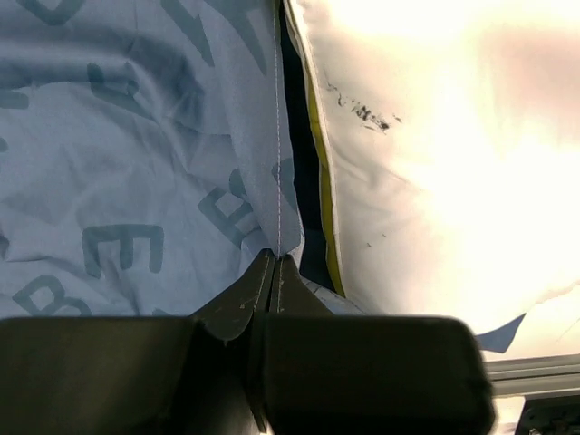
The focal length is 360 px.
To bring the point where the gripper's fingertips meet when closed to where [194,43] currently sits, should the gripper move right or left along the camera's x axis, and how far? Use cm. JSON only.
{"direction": "left", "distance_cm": 5.6}

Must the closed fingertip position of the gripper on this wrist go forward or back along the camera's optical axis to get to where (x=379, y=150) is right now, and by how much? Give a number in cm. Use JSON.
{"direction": "forward", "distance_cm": 6.4}

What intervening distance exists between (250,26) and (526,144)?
0.185 m

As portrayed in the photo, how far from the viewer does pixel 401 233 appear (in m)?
0.233

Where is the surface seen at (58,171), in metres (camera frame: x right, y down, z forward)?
(-0.166, -0.035, 0.253)

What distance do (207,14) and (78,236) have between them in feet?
0.603

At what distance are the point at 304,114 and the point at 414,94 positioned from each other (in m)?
0.070

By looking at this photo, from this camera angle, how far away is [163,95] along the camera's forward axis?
0.790ft

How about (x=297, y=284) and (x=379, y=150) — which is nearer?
(x=297, y=284)

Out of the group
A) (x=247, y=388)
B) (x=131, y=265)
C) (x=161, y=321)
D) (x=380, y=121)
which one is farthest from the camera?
(x=131, y=265)

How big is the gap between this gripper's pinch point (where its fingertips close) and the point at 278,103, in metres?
0.102

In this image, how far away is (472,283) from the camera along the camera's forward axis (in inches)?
9.74

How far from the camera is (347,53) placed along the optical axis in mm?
198

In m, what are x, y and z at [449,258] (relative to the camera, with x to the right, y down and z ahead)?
(0.107, 0.025, 0.238)

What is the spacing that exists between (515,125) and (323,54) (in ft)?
0.421

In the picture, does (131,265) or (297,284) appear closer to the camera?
(297,284)

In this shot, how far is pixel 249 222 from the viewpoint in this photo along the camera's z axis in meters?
0.267

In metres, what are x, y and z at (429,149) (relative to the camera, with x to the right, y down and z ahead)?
(0.085, -0.044, 0.216)

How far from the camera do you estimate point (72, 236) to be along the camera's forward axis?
266mm

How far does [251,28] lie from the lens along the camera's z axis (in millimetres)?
199

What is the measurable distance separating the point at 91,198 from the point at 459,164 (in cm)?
25.6

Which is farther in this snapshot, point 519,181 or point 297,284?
point 519,181

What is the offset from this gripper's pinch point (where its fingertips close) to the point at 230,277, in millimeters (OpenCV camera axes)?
(-40, 28, 129)

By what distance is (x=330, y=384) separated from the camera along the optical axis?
0.101 feet

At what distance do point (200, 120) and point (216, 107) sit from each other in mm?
15

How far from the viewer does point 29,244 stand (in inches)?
10.41

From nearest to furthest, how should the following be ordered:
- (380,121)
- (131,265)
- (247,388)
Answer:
(247,388)
(380,121)
(131,265)
